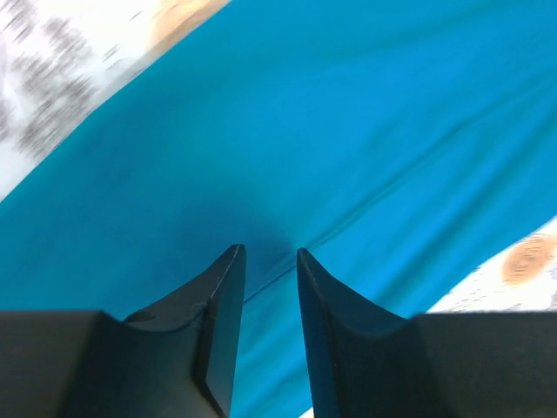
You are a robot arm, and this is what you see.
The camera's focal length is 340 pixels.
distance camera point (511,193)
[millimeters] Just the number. 188
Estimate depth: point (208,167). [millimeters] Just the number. 142
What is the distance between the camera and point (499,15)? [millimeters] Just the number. 142
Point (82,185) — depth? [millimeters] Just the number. 130
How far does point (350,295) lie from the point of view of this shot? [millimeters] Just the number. 90
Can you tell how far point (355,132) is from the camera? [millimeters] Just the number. 153
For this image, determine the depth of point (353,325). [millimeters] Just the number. 68
